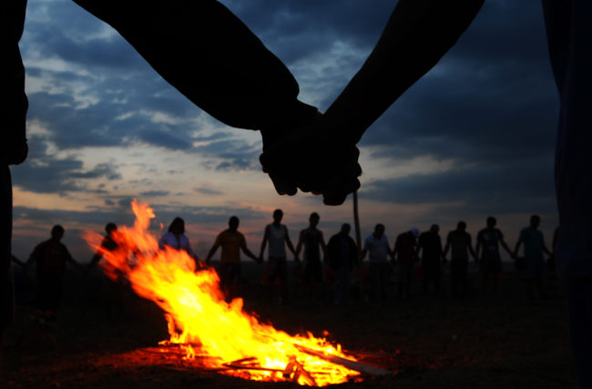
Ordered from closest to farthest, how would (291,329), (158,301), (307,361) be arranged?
(307,361)
(158,301)
(291,329)

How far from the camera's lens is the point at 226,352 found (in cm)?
564

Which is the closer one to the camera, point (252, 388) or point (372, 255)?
point (252, 388)

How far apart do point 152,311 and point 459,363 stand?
726 cm

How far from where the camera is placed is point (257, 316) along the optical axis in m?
8.70

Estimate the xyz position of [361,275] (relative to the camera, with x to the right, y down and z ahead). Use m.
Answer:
(1.50, 1.87, 11.21)

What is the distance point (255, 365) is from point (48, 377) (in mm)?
2032

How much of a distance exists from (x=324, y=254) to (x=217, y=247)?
7.82ft

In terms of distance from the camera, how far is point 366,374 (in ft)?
15.1

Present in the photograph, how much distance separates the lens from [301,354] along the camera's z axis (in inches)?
205

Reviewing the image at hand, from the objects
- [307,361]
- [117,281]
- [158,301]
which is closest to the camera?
[307,361]

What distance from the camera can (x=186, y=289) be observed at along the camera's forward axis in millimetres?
6363

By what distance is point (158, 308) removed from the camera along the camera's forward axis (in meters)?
10.7

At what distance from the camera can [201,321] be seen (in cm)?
602

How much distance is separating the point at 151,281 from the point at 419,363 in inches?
141

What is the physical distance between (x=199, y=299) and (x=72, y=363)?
1.61 m

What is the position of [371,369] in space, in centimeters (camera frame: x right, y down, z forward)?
(72, 167, 462)

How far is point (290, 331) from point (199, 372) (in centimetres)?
307

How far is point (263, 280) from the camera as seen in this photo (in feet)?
35.1

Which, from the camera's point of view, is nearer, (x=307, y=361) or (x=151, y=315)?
(x=307, y=361)

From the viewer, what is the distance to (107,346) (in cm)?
653

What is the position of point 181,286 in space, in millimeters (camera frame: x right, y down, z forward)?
(-1509, 1214, 6406)

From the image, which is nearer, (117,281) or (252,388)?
(252,388)
